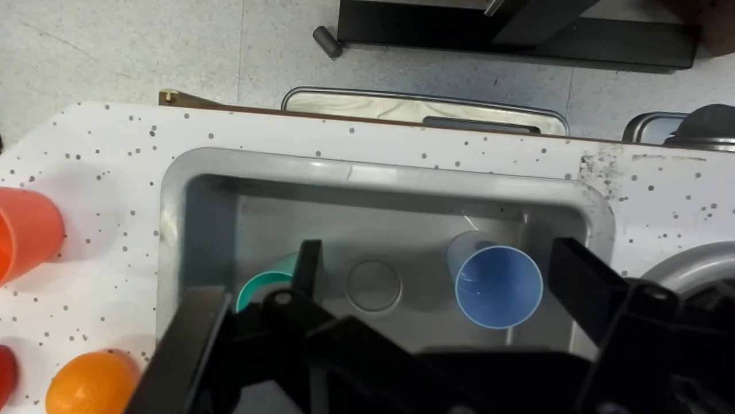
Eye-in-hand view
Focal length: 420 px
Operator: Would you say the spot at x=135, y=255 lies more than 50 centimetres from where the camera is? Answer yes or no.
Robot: no
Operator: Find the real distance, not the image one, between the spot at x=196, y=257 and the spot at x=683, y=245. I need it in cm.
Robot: 27.8 centimetres
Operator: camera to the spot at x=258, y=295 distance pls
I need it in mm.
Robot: 255 millimetres
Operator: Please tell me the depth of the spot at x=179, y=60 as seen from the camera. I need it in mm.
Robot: 783 millimetres
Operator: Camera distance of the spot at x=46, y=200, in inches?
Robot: 9.8 inches
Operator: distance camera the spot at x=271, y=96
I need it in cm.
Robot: 78.0 centimetres
